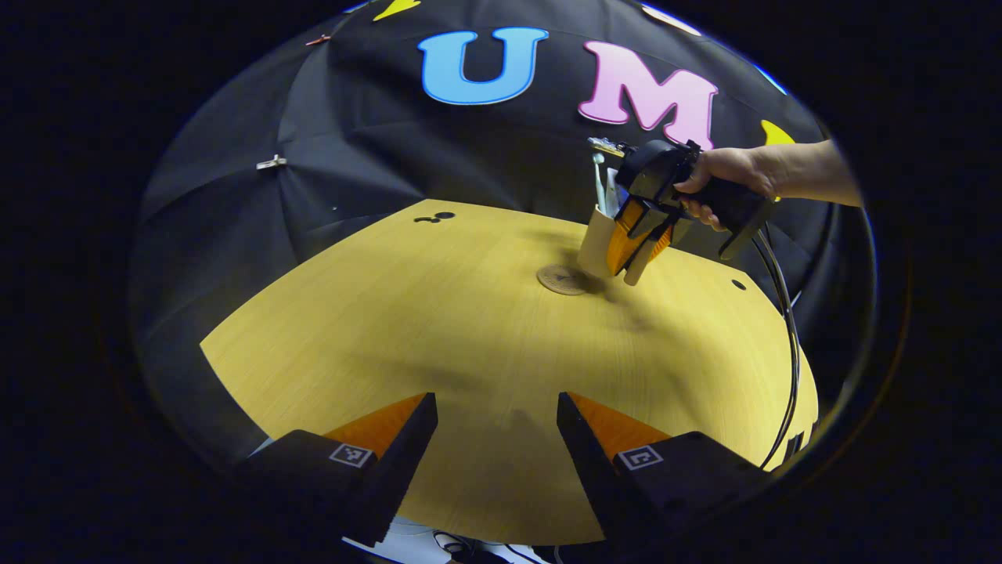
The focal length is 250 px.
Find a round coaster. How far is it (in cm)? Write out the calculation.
Position in the image: (561, 279)
Endpoints: (537, 272), (584, 286)
Span in the image = sqrt((584 - 537)**2 + (286 - 272)**2) = 49 px
Actual span ~ 8.2 cm
Distance = focal length * actual span / span in the image = 250 * 8.2 / 49 = 41.8 cm
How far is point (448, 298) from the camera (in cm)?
33.0
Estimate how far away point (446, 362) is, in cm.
24.0
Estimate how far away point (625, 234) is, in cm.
26.4
